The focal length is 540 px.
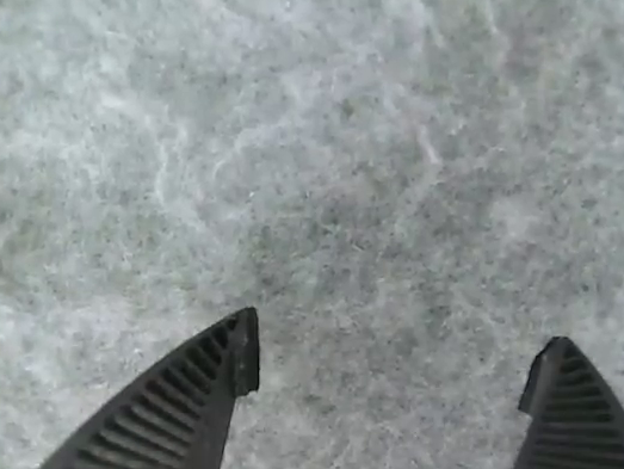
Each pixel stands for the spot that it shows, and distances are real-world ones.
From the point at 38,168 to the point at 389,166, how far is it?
87 mm

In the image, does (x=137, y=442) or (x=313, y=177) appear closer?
(x=137, y=442)

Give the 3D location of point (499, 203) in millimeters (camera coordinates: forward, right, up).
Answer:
(141, 47, 8)

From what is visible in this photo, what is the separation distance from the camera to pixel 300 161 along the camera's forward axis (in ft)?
0.442

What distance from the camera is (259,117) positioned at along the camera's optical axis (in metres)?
0.133

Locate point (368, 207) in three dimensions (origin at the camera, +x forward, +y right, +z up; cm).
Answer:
(13.8, 1.4, 0.7)

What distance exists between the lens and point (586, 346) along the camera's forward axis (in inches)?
5.86

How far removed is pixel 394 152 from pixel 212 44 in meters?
0.051

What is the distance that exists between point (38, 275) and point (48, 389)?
0.030 m

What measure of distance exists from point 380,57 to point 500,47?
29mm

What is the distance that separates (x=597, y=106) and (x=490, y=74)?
28 millimetres

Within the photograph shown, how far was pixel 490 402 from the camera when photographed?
0.147 m

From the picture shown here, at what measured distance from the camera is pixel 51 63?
0.419 feet

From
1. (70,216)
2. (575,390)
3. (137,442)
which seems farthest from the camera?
(70,216)

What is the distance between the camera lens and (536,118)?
13.8 cm

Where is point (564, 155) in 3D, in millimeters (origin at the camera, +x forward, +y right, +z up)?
(140, 63, 20)

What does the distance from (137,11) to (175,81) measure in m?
0.018

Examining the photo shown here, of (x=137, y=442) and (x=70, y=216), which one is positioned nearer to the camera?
(x=137, y=442)

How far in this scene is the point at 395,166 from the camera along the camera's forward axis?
0.450 feet

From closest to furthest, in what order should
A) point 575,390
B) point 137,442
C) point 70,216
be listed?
point 137,442 < point 575,390 < point 70,216

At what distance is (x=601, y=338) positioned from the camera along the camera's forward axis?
0.486 feet

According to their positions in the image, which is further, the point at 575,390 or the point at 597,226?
the point at 597,226

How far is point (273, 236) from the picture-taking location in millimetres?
136
